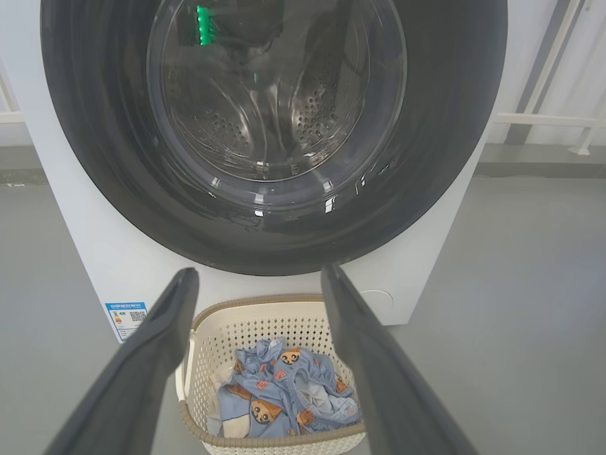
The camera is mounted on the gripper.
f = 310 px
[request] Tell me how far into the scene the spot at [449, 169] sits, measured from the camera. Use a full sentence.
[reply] The camera sees the spot at [449, 169] at a depth of 40.7 centimetres.
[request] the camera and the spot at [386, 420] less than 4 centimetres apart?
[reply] No
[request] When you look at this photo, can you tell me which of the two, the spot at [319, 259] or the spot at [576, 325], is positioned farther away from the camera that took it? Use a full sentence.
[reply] Between the spot at [319, 259] and the spot at [576, 325], the object deeper in the scene is the spot at [576, 325].
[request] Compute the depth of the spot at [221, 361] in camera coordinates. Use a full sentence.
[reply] In this image, the depth of the spot at [221, 361] is roughly 54.8 centimetres.
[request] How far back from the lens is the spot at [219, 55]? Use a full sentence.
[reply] The range from the camera to the spot at [219, 55] is 36.4 centimetres.
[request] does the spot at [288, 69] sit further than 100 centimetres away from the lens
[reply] No
